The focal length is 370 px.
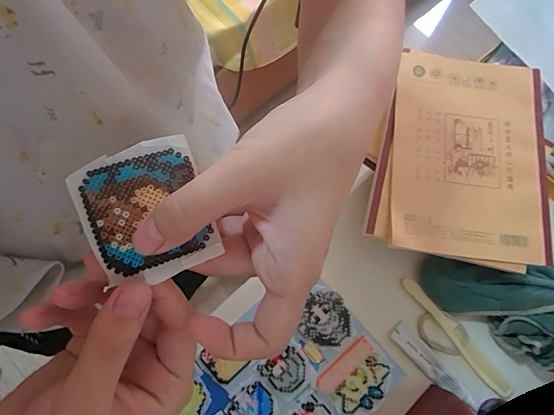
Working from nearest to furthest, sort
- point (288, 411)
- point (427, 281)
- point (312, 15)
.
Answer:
point (312, 15) < point (288, 411) < point (427, 281)

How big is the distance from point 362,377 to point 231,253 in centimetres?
34.3

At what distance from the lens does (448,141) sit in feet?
1.53

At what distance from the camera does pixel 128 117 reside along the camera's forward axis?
0.644 ft

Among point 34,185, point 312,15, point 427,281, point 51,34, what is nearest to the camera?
point 51,34

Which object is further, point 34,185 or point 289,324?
point 34,185

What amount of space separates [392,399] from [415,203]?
0.25 m

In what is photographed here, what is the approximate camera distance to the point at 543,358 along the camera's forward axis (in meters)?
0.45

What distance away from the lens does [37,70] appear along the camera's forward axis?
182 millimetres

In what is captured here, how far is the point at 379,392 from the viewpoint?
0.43 m

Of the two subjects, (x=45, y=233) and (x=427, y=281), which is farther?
(x=427, y=281)

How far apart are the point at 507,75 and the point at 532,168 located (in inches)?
5.18

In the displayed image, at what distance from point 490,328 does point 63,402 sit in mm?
493

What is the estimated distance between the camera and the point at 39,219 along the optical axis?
25.0cm

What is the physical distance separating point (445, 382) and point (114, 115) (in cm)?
46.9

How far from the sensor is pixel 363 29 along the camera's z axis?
0.17m

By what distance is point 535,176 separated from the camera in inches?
17.73

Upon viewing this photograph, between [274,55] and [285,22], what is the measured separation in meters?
0.10

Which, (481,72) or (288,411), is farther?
(481,72)

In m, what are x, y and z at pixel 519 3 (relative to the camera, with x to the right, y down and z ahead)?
(0.345, -0.290, 0.528)

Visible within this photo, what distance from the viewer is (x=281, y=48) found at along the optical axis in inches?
46.43

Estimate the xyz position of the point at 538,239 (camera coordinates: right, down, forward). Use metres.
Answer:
(0.302, 0.037, 0.429)

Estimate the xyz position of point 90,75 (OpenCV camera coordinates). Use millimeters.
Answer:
(-85, -60, 169)
